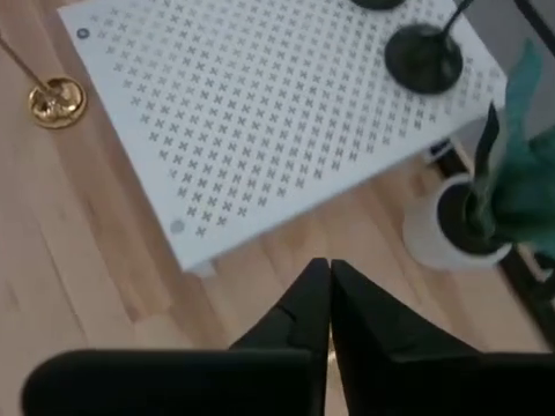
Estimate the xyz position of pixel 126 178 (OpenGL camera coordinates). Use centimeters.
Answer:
(-16.8, 3.3, -43.1)

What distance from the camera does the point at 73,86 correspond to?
17.77 inches

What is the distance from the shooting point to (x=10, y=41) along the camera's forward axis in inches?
18.09

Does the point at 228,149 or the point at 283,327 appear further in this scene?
the point at 228,149

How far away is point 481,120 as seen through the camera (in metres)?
0.313

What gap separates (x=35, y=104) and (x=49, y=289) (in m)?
0.210

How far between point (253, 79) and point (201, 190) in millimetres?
100

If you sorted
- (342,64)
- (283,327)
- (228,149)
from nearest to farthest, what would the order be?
(283,327) → (228,149) → (342,64)

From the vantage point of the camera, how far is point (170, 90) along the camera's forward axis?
0.292m

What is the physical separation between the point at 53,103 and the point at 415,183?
43.7 centimetres

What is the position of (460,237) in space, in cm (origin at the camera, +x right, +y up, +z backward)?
(18.6, -3.0, -37.3)

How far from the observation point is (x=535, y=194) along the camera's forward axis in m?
0.287

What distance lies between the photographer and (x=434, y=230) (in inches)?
14.76

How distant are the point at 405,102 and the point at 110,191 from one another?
321 millimetres

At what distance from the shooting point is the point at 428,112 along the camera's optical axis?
0.307 meters

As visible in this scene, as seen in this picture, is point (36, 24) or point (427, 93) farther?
point (36, 24)

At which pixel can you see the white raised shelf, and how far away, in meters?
[269, 104], 0.297 meters

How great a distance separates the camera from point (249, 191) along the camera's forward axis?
277mm
